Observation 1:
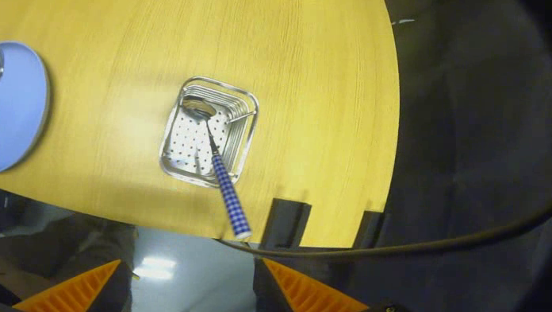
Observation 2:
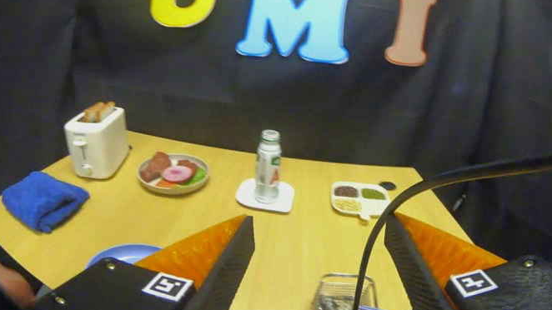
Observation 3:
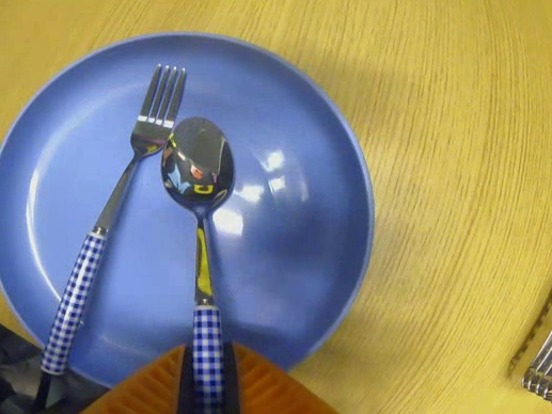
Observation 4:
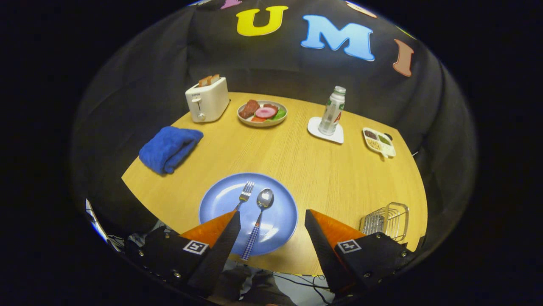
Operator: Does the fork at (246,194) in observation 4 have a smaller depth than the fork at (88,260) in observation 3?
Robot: No.
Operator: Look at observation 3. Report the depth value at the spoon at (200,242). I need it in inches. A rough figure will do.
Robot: Approximately 7 inches.
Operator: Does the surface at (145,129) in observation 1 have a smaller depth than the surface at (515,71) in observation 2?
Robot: Yes.
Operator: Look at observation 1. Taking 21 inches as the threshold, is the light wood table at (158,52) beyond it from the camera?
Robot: No.
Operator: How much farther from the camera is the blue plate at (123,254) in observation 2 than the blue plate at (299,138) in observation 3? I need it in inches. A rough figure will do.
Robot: 9 inches.
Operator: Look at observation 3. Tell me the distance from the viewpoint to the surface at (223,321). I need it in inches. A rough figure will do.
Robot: Approximately 7 inches.
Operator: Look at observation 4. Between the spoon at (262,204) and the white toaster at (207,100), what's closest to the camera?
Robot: The spoon.
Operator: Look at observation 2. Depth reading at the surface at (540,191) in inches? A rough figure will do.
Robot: Approximately 19 inches.
